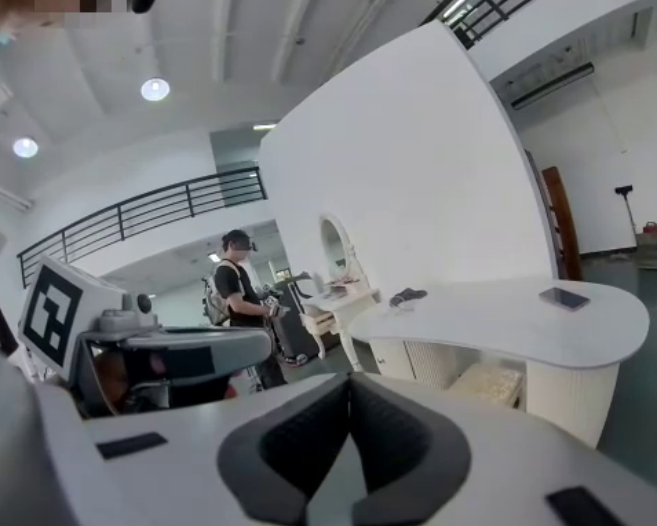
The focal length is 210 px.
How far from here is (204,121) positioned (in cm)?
429.3

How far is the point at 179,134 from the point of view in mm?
4107

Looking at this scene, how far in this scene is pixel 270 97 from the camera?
482.5 cm

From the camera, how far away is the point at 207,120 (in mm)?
4315

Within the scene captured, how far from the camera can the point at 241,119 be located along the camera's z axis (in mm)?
4631

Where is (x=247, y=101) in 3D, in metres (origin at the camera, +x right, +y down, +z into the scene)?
(-2.224, -4.290, 4.618)

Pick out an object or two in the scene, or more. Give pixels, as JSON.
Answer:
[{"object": "dressing table", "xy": [511, 316]}, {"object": "stool", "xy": [496, 383]}]

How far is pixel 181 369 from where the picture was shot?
114 millimetres

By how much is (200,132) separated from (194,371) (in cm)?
614.7

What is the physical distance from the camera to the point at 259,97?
472.1 centimetres

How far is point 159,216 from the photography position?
12.771 feet

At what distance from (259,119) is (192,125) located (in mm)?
1717

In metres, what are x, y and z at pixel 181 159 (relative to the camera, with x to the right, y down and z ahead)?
(-3.532, -2.471, 4.174)
